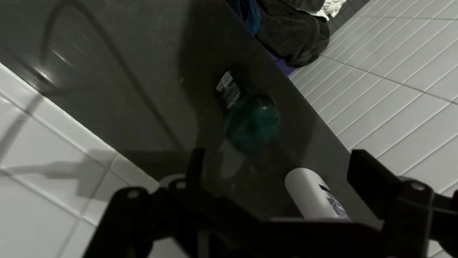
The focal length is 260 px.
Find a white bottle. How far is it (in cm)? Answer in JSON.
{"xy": [318, 205], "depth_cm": 30.6}
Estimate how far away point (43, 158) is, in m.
0.249
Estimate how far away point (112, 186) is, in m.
0.289
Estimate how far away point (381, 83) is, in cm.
76.8
